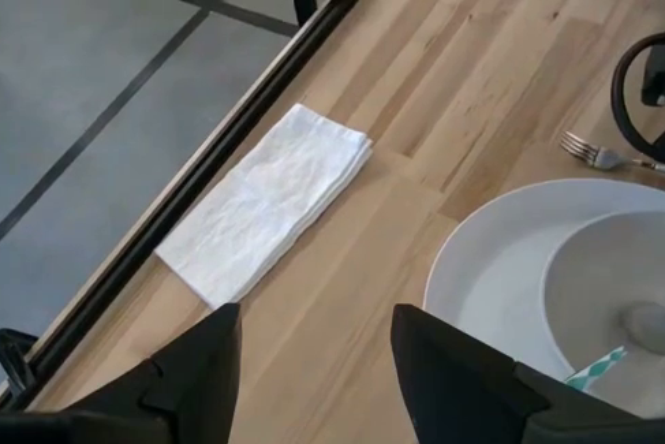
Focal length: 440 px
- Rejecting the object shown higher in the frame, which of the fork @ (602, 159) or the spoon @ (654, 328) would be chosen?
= the spoon
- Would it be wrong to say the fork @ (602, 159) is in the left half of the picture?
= yes
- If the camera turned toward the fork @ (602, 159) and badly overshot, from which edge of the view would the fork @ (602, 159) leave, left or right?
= left
